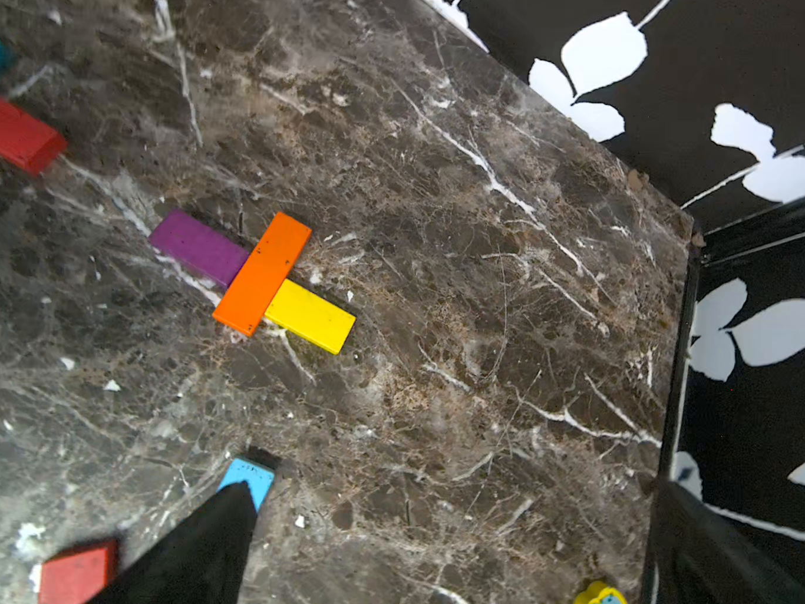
**fingertips to the yellow block at pixel (300, 310) under 10 centimeters? Reply YES or NO.**
NO

**Lateral offset, tool tip to the purple block at pixel (182, 237)? In centimetres, please. Roughly is fine.**
left: 19 centimeters

**L/R offset to the orange block at pixel (248, 296) from the tips? In centimetres, please. Roughly is fine.**
left: 15 centimeters

